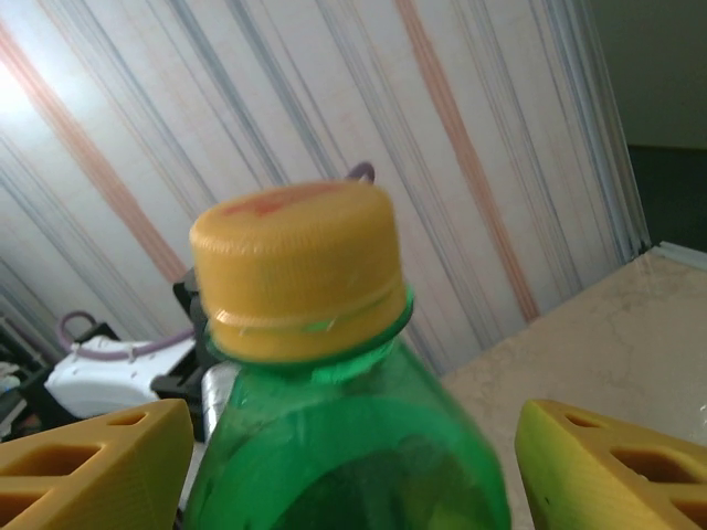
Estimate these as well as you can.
Distance (pixel x=611, y=150, pixel x=28, y=489) (mm): 911
more distant of pixel x=165, y=124 / pixel x=28, y=489: pixel x=165, y=124
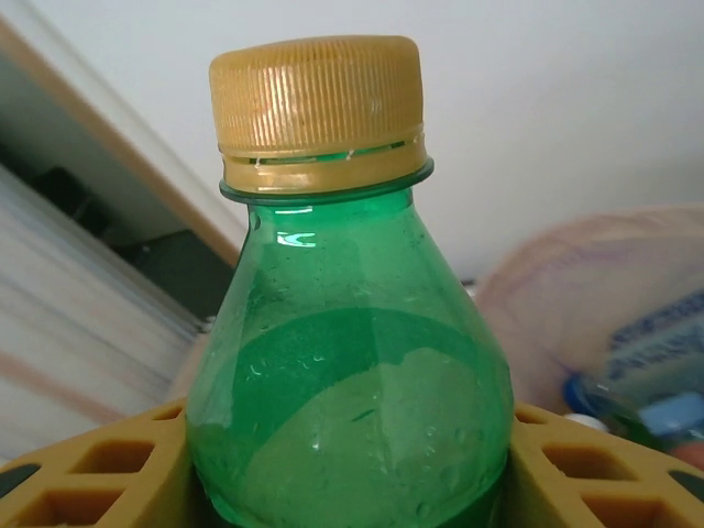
Distance (pixel x=167, y=74, pixel x=639, y=332) (mm): 616
more distant of pixel x=699, y=221 / pixel x=167, y=74: pixel x=167, y=74
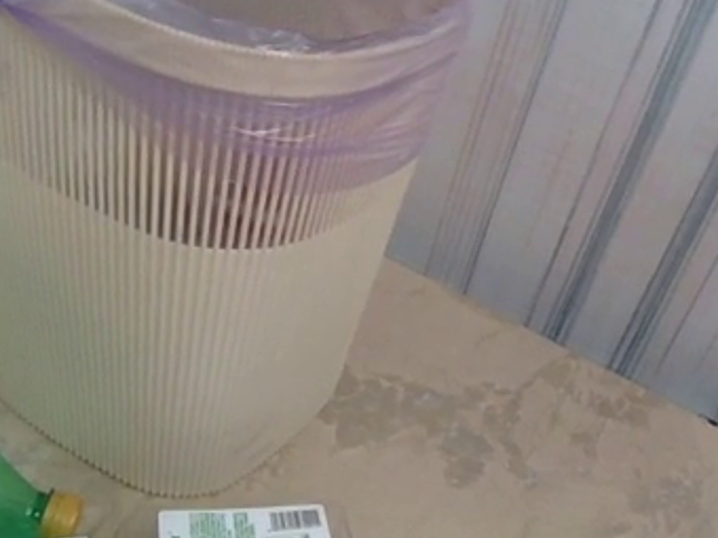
Distance (pixel x=193, y=152, pixel x=412, y=526) (mm): 295
more distant of pixel x=710, y=45 / pixel x=193, y=152: pixel x=710, y=45
